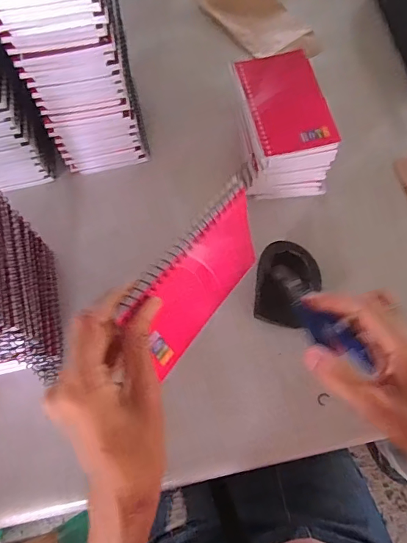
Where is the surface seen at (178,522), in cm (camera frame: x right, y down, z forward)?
(-3.2, 32.3, 53.8)

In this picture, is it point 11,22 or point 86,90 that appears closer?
point 11,22

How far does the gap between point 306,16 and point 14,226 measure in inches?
18.56

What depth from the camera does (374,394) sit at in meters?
0.301

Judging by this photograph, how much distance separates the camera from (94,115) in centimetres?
46.9

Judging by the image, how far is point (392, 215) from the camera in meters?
0.488

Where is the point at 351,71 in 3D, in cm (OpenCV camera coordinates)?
(18.7, -24.9, 57.2)

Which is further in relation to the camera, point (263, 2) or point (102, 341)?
point (263, 2)

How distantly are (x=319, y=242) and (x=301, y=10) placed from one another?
0.339 meters

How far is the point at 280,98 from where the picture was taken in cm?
47.6

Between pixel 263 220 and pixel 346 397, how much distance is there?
239 millimetres

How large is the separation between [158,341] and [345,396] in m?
0.139

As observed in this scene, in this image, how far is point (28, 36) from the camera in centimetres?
38.8

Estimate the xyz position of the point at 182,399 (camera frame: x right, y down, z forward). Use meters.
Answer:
(-0.020, 0.121, 0.403)

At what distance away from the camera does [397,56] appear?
571 millimetres

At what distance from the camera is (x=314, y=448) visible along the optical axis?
0.399m

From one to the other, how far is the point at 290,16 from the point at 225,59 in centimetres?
11.8

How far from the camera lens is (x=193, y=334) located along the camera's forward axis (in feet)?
1.073

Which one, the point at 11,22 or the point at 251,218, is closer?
the point at 11,22

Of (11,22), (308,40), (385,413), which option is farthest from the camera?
(308,40)

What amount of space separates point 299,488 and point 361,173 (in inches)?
15.61

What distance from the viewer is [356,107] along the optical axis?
0.552m

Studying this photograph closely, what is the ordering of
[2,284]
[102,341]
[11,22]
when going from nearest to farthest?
1. [102,341]
2. [2,284]
3. [11,22]
